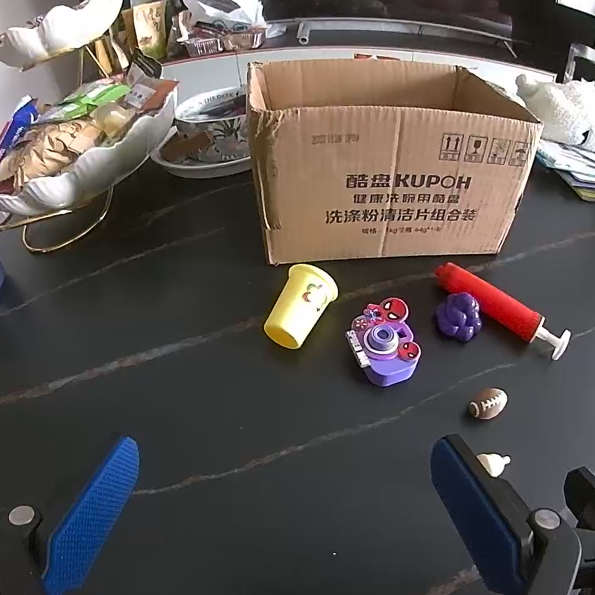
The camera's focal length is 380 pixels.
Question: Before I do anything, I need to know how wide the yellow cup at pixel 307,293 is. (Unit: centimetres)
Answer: Roughly 3.3 cm.

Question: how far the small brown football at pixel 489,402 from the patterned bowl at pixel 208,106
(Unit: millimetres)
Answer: Roughly 531 mm.

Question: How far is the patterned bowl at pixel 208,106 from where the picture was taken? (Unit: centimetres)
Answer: Roughly 49.3 cm.

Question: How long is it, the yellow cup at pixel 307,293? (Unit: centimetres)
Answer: Roughly 6.4 cm.

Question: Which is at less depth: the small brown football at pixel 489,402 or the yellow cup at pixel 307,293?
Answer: The small brown football.

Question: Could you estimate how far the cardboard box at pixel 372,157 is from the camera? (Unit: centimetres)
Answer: Roughly 25.2 cm.

